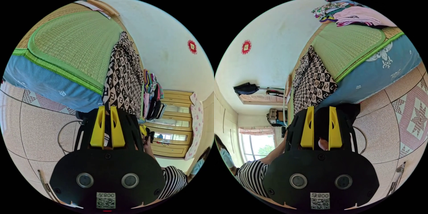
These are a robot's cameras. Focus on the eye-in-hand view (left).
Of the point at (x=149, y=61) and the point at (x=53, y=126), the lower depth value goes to the point at (x=53, y=126).
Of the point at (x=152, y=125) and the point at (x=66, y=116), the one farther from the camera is the point at (x=152, y=125).
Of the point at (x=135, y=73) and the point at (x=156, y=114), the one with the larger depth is the point at (x=156, y=114).
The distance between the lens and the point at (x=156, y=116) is 1560 millimeters.
